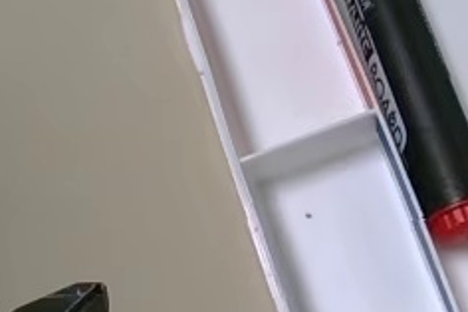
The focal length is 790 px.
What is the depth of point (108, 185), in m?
0.220
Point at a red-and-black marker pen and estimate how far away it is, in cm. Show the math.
Pixel: (409, 76)
Edges: (358, 46), (427, 20)
Size in the image = √((427 - 358)² + (46 - 20)²) = 74 px
True size ≈ 1.8 cm
Distance from the camera = focal length · true size / size in the image = 790 · 1.8 / 74 = 19.2 cm
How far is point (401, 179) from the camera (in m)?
0.193
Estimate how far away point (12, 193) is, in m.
0.225
